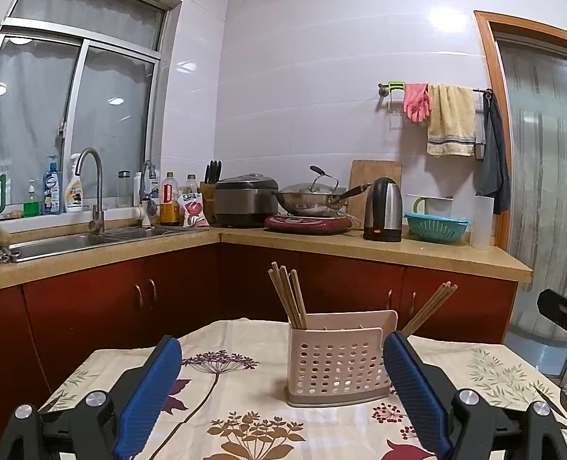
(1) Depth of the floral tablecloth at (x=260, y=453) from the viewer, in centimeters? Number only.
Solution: 30.1
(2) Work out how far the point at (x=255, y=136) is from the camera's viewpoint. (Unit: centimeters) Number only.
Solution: 172.6
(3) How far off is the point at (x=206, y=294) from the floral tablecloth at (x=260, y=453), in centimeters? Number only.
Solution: 86.4
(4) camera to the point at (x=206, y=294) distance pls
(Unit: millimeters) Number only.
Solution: 1117
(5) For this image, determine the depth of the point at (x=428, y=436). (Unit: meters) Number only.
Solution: 0.065
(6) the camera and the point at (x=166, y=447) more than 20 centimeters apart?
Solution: yes
